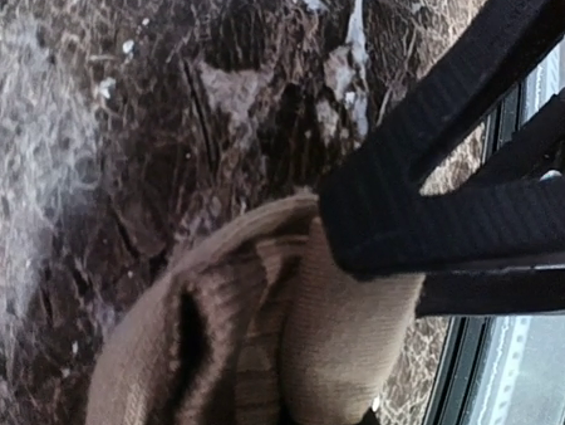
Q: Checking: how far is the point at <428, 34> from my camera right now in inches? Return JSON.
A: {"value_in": 5.4}
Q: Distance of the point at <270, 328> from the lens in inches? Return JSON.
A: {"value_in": 3.2}
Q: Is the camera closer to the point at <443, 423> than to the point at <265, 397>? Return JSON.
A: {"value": false}
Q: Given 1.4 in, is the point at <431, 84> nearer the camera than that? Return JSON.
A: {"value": false}
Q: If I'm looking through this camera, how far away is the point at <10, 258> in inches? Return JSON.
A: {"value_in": 2.3}
